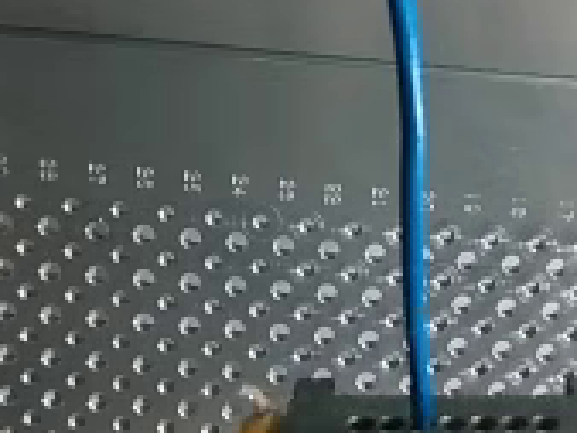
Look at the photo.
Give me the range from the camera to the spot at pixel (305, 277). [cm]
Roughly 45.3 cm from the viewpoint.
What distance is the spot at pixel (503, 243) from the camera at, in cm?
43.7 cm.
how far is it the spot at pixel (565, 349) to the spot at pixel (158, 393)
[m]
I'd say 0.184 m.
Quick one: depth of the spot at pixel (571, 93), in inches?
16.5 in, roughly.
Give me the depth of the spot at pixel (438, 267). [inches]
About 17.5 in.
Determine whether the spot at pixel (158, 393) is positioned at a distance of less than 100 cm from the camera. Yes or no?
yes
